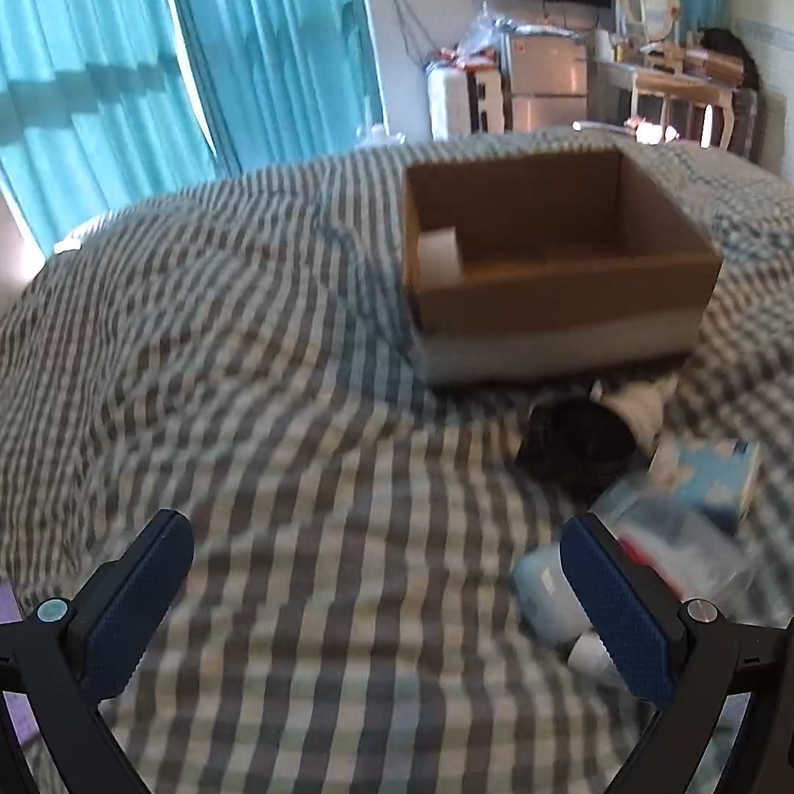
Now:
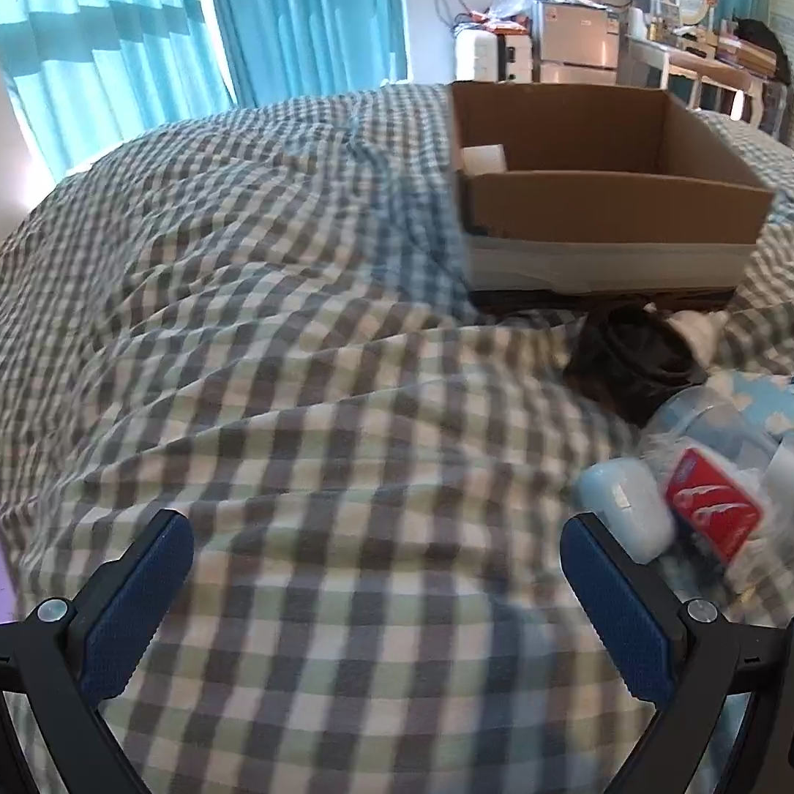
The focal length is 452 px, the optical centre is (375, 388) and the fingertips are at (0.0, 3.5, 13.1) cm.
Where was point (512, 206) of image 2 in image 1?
[459, 311]
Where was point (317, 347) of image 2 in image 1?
[284, 472]
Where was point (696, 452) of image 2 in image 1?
[628, 537]
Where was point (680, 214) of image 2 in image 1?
[624, 296]
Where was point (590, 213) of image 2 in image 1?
[533, 309]
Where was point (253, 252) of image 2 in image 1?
[228, 367]
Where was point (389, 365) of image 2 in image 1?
[345, 484]
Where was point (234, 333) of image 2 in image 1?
[214, 461]
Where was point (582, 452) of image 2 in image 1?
[521, 542]
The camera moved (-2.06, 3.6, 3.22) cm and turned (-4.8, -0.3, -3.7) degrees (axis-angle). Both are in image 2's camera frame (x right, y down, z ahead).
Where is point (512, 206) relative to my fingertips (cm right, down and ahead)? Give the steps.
In image 1: (459, 311)
Lens distortion: too large to triangulate
Depth ~ 22.6 cm
Right of the camera ~ 7.5 cm
Down from the camera ~ -10.0 cm
Offset = (right, down, depth) - fingertips = (7.5, -10.0, 22.6) - (0.0, 3.5, 13.1) = (7.5, -13.5, 9.5) cm
Between the fingers? no
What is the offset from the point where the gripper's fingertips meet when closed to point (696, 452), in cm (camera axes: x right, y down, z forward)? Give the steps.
In image 1: (628, 537)
Lens distortion: too large to triangulate
Depth ~ 15.8 cm
Right of the camera ~ 13.9 cm
Down from the camera ~ 2.8 cm
Offset = (right, down, depth) - fingertips = (13.9, 2.8, 15.8) - (0.0, 3.5, 13.1) = (13.9, -0.7, 2.7) cm
Between the fingers? no
